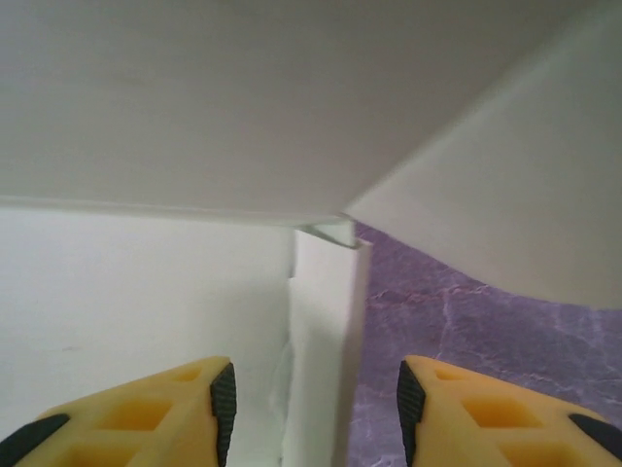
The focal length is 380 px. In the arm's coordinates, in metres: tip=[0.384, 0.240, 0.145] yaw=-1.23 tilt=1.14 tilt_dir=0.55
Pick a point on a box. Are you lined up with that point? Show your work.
Box: at (326, 321)
Where the gripper would land if lowered vertically: (325, 379)
Error right in the image ≈ 0.002 m
Error up in the image ≈ 0.013 m
Image right, in the arm's axes = (cos(yaw), sin(yaw)) = (cos(-1.23), sin(-1.23)) = (0.334, -0.942)
Image up, in the arm's axes = (-sin(yaw), cos(yaw)) = (0.942, 0.334)
Move = error right × image right + error up × image up = 0.002 × (0.334, -0.942) + 0.013 × (0.942, 0.334) = (0.013, 0.002) m
New position = tip + move = (0.384, 0.240) + (0.013, 0.002) = (0.397, 0.242) m
Distance to move = √(0.013² + 0.002²) = 0.013 m
Lined up (within 0.02 m)? 0.013 < 0.02, so yes
